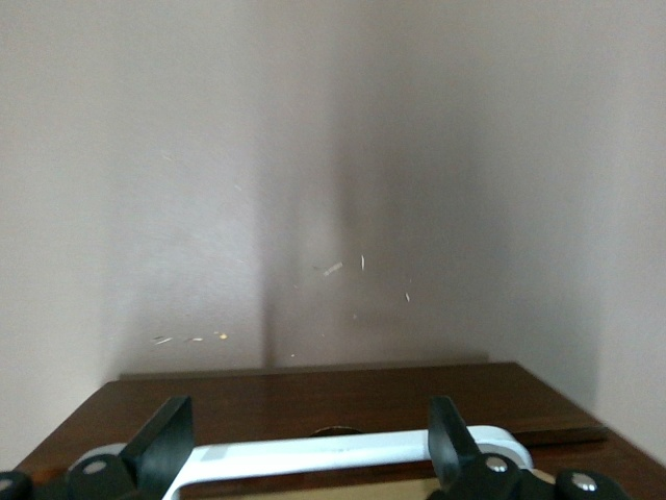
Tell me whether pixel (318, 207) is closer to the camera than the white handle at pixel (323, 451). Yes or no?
No.
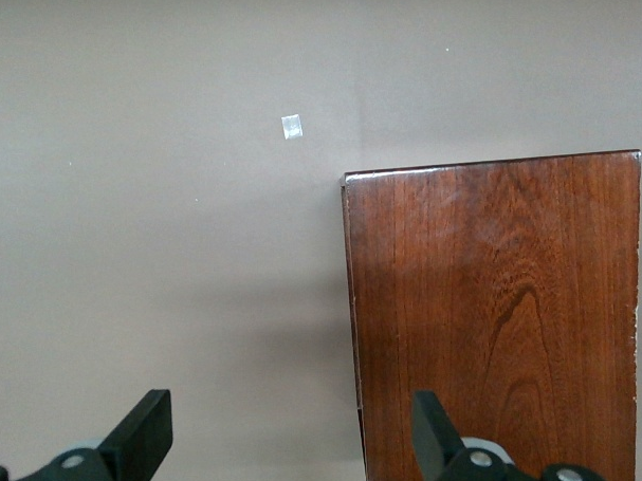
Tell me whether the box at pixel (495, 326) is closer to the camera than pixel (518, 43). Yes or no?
Yes.
